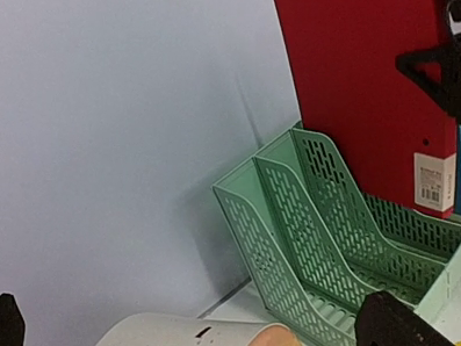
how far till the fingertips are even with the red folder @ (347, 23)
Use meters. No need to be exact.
About 0.37 meters along the axis.
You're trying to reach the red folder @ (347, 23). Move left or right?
The answer is right.
